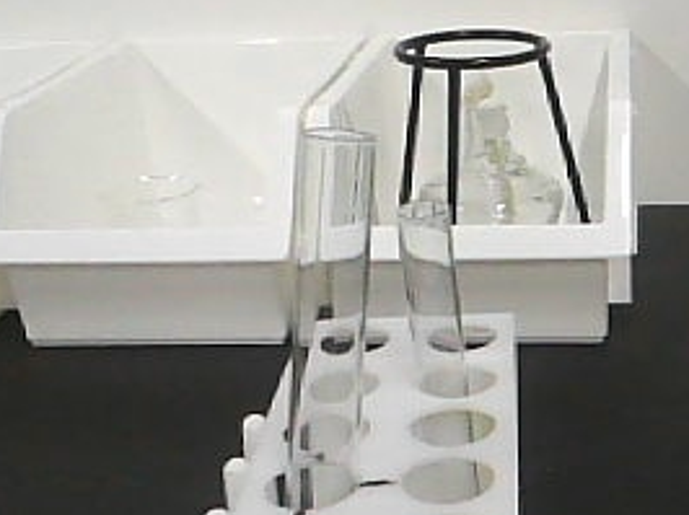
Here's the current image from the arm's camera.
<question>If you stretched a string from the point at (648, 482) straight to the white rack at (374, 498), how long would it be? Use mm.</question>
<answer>220 millimeters.</answer>
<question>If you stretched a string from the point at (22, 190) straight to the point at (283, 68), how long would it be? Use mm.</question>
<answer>203 millimeters.</answer>
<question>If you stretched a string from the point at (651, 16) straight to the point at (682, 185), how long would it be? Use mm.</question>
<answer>108 millimeters.</answer>
